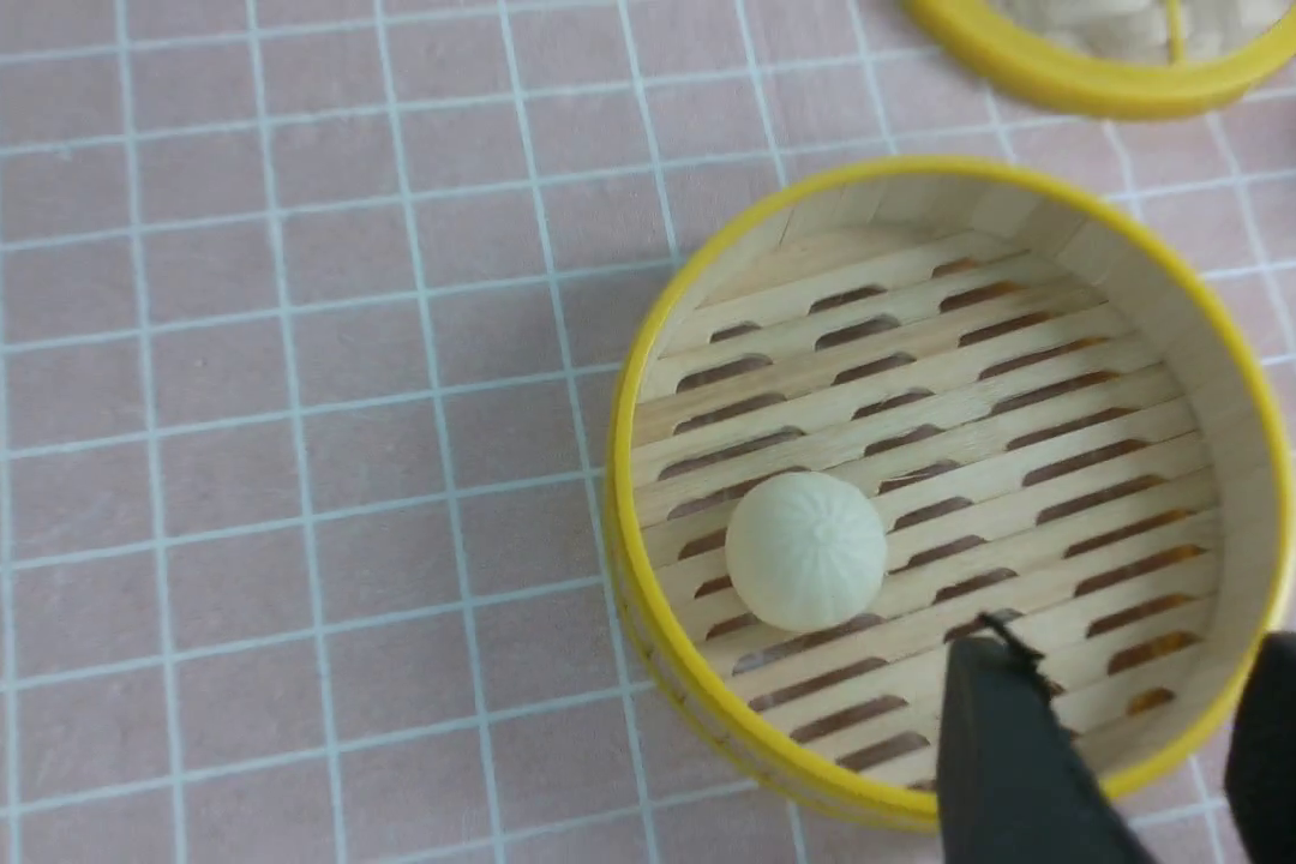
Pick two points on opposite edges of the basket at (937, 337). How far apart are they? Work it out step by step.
Physical size ≈ 20.9 cm
Edge pixels: (608, 545), (1280, 428)
Size in the image = √((1280 − 608)² + (545 − 428)²) = 682 px
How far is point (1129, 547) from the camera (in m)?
0.354
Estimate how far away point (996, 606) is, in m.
0.348
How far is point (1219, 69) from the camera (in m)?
0.437
